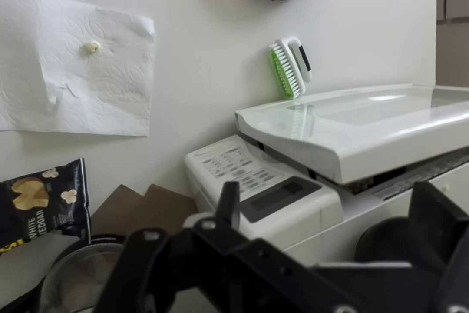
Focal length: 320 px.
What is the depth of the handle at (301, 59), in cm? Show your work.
Actual size: about 8.4 cm
Opposite edges: (289, 37), (311, 78)
Size in pixels = sqrt((311 - 289)^2 + (78 - 37)^2) = 47 px
Distance = focal length * actual size / size in pixels = 320 * 8.4 / 47 = 57.2 cm
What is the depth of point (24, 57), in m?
0.417
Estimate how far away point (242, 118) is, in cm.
51.2
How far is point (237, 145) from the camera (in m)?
0.507
